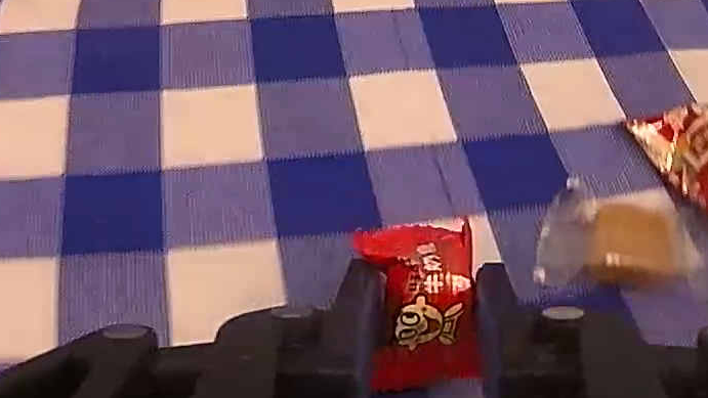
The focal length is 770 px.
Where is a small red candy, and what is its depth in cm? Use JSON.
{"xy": [422, 301], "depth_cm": 14.1}
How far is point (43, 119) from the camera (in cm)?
20.0
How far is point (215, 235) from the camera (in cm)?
18.4
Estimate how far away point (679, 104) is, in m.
0.243
